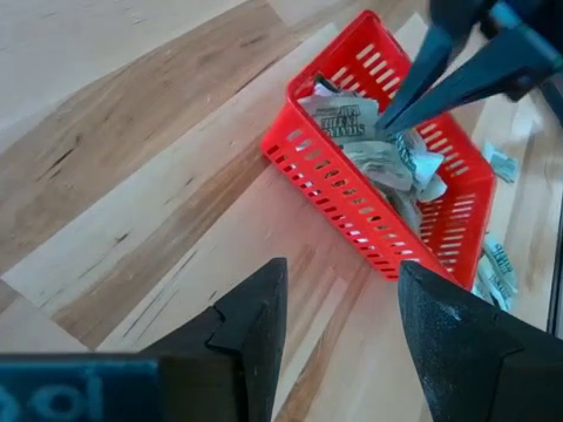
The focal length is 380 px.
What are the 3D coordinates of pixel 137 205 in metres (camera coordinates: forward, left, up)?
(0.183, 0.066, 0.002)

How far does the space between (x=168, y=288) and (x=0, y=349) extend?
62mm

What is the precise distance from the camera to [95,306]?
16.2 centimetres

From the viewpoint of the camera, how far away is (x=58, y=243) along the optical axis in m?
0.162

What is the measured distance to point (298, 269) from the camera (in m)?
0.220

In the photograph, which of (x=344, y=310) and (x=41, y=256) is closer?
(x=41, y=256)

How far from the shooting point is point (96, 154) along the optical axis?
18.0cm

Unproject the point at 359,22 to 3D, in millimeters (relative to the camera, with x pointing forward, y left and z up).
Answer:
(224, -47, 112)

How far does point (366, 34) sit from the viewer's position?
24.1 centimetres

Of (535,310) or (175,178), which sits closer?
(175,178)

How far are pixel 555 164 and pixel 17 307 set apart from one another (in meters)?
0.609

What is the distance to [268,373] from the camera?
0.283ft

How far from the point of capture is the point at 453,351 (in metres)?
0.073

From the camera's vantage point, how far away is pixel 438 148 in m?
0.271

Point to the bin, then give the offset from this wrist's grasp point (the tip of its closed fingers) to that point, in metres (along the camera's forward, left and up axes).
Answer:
(334, 194), offset (0.104, -0.011, 0.030)

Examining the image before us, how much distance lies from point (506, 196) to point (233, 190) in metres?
0.321

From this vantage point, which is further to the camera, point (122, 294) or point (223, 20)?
point (223, 20)

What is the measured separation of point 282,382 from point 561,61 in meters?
0.204
